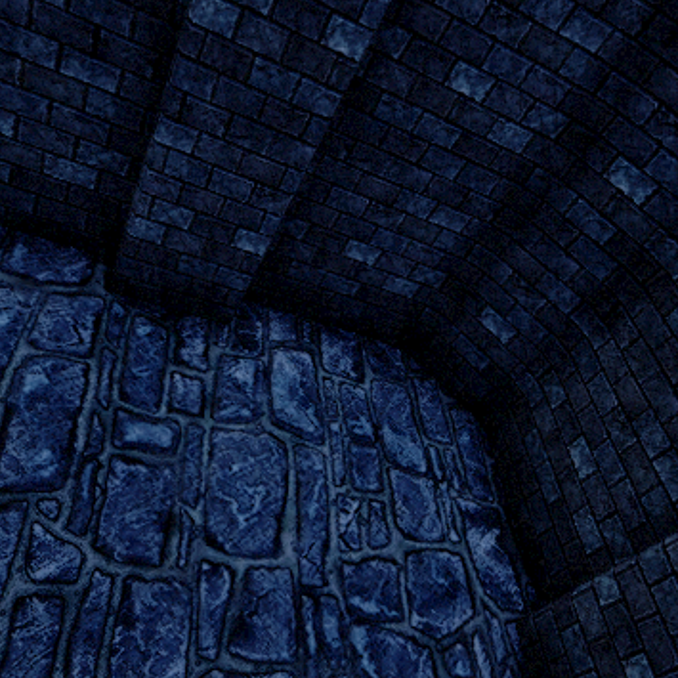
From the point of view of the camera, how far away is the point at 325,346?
215 inches

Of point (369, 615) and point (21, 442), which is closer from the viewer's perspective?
point (21, 442)

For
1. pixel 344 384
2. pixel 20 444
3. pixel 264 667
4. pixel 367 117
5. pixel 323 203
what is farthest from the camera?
pixel 344 384

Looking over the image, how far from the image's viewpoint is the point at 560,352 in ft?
16.7

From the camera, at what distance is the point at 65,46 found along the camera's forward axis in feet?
12.6

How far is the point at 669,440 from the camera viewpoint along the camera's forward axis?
4031 mm

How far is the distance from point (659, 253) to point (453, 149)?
1640 mm

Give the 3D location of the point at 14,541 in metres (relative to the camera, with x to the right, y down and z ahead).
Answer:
(-1.73, 1.08, 3.12)

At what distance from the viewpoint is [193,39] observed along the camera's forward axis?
11.6 ft

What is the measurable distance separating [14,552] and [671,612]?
3.59 metres

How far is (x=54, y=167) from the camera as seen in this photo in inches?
171

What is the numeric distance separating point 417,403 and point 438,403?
256mm

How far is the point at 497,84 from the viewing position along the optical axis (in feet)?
14.1

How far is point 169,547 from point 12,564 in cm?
83

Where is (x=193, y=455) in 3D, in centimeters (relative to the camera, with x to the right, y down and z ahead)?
(-98, 79, 402)

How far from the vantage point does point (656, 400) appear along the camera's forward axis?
421 centimetres

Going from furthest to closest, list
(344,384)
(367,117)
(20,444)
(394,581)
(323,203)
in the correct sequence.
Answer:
(344,384), (323,203), (367,117), (394,581), (20,444)

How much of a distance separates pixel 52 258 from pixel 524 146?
3.61 meters

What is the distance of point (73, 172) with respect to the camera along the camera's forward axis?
173 inches

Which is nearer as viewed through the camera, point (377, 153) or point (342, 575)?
point (342, 575)

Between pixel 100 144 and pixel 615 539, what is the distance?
14.6 ft

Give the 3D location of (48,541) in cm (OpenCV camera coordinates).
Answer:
(-159, 111, 320)

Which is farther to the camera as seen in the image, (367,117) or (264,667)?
(367,117)
